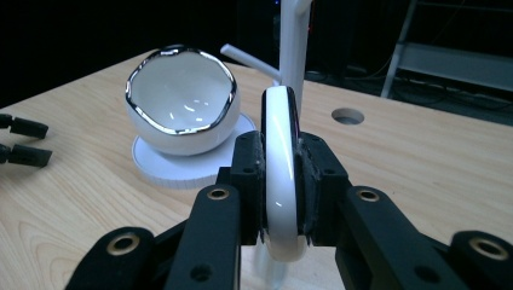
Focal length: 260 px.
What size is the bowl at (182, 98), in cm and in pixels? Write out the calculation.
Real size ~ 13.2 cm
Edges: (142, 61), (222, 141)
Size in pixels = sqrt((222 - 142)**2 + (141 - 61)**2) = 113 px
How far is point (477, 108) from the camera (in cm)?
161.8
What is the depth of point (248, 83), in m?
0.516
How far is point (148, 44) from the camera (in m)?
1.330
